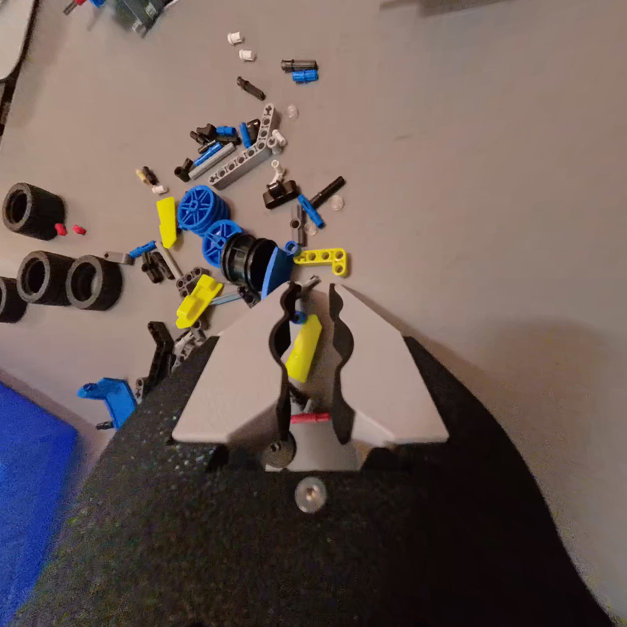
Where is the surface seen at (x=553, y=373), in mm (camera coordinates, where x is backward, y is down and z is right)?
(-119, 27, 109)

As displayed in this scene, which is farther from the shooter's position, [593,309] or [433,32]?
[433,32]

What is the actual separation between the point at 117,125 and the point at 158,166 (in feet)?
0.22

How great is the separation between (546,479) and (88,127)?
40.8 cm

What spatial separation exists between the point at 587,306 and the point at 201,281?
0.21m

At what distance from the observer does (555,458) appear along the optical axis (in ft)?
0.38

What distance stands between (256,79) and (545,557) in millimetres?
260

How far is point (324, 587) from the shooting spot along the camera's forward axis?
40 mm

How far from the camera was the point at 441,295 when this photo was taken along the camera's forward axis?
137 mm

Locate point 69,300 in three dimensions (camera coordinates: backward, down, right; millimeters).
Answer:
(-221, -11, -205)

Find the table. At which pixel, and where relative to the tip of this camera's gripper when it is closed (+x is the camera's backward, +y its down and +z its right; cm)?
(475,169), offset (1.6, -6.0, 8.4)

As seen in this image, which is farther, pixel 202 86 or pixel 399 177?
pixel 202 86

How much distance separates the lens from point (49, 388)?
225mm

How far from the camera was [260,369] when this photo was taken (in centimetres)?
8.2

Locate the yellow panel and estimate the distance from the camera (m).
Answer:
[303, 349], 0.149 m

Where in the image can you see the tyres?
(91,281)

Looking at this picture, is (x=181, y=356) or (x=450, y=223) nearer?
(x=450, y=223)

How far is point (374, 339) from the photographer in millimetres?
95

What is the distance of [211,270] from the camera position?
18.3 centimetres

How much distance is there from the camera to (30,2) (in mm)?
274
